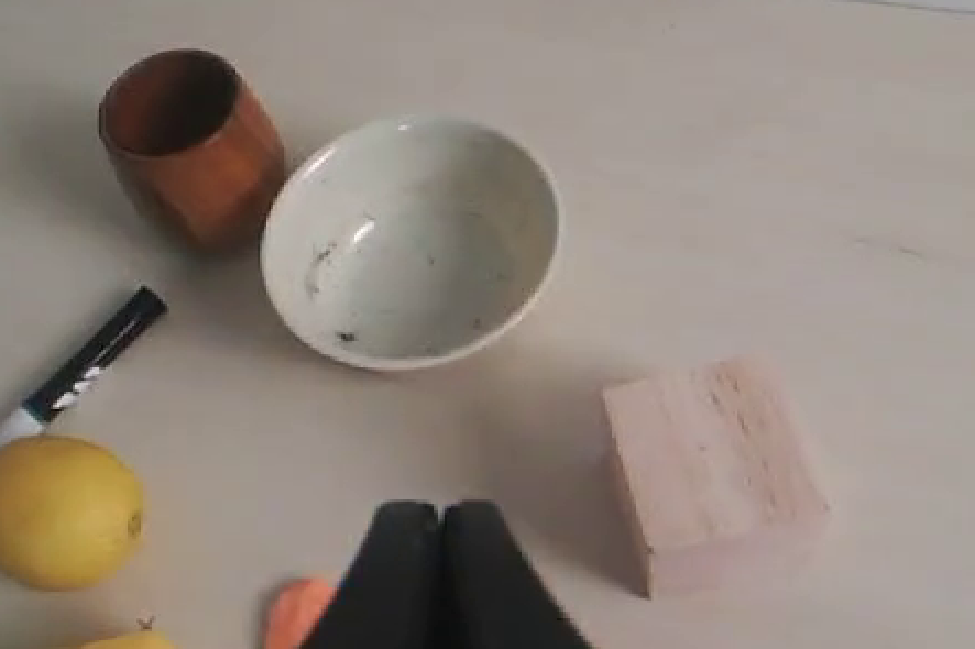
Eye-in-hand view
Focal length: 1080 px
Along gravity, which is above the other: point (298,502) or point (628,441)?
It's point (628,441).

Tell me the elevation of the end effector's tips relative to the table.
The drop is 301 millimetres.

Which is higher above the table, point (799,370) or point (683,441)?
It's point (683,441).

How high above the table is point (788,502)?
Its height is 61 millimetres.

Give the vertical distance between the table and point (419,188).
Its height is 22 millimetres.

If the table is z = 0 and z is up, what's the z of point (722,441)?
It's 61 millimetres up.

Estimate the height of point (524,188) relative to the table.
Its height is 43 millimetres.

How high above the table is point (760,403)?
Its height is 61 millimetres.

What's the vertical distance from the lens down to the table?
The camera is at 419 millimetres.

